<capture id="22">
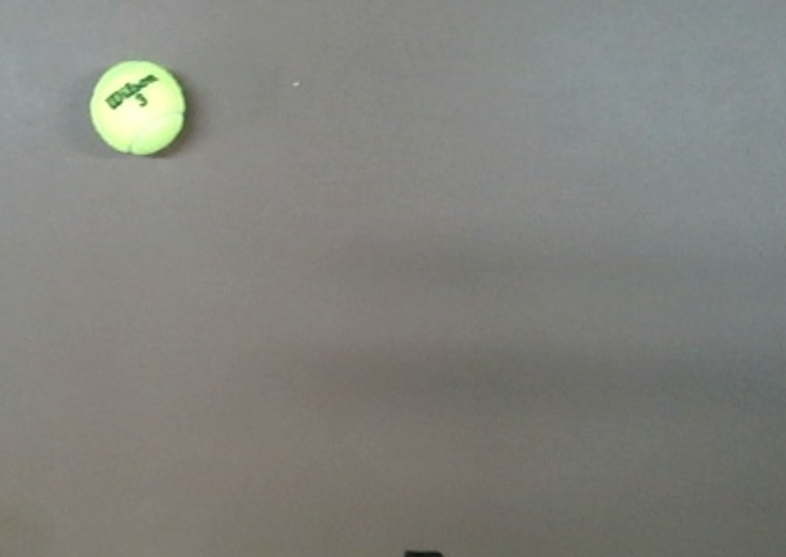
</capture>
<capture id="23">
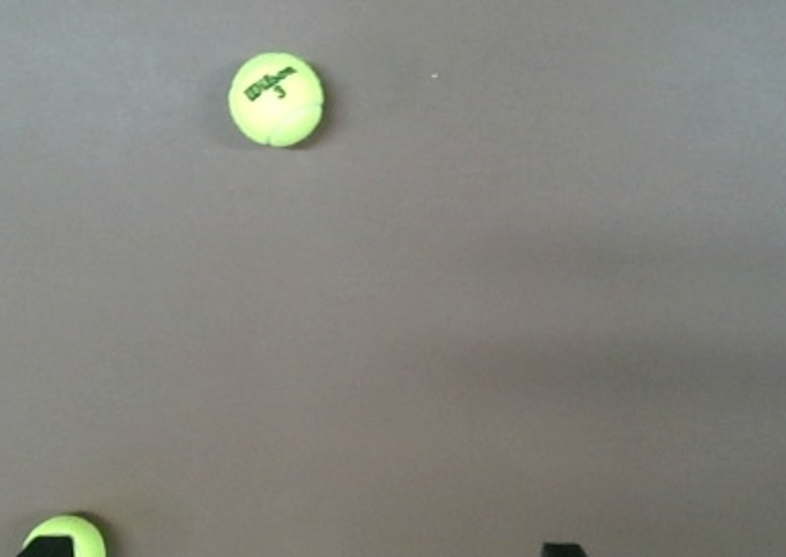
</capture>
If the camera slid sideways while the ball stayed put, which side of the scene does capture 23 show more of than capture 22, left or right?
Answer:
Left.
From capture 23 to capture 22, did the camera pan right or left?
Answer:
Right.
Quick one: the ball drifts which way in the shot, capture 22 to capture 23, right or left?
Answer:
Right.
